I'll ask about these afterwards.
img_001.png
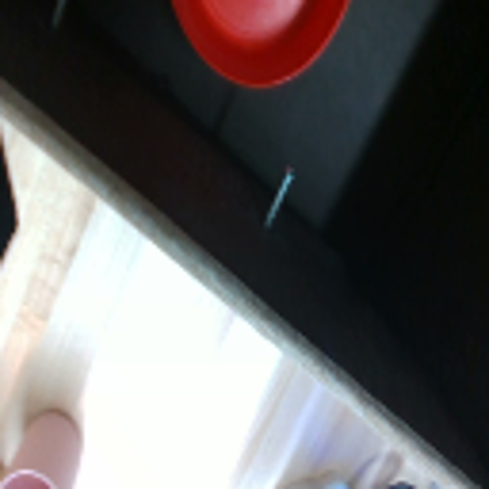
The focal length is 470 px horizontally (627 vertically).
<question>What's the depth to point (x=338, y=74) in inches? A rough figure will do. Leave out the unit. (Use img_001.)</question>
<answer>13</answer>
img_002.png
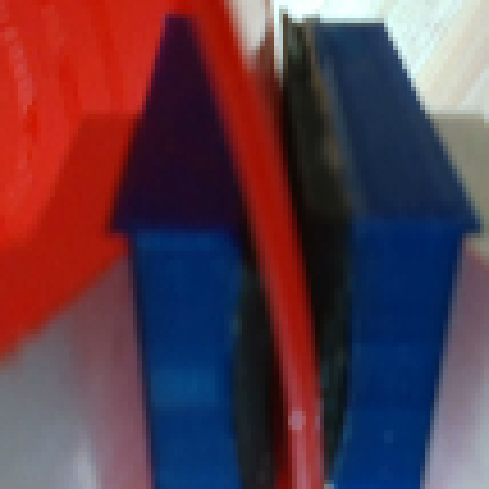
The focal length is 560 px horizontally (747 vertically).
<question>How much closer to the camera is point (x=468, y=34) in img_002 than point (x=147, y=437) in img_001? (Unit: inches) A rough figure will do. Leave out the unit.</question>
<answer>7</answer>
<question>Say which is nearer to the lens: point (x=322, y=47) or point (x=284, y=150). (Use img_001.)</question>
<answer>point (x=322, y=47)</answer>
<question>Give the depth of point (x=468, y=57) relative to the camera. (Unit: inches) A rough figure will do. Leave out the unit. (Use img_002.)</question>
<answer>13</answer>
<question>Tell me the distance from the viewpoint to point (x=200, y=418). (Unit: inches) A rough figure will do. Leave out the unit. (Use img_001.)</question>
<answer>20</answer>
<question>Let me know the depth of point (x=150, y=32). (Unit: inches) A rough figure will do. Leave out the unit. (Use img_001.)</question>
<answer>13</answer>
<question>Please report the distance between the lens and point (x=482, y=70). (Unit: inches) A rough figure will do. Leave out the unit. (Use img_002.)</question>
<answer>13</answer>
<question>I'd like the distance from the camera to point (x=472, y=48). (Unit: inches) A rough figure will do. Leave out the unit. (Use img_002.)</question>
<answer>13</answer>
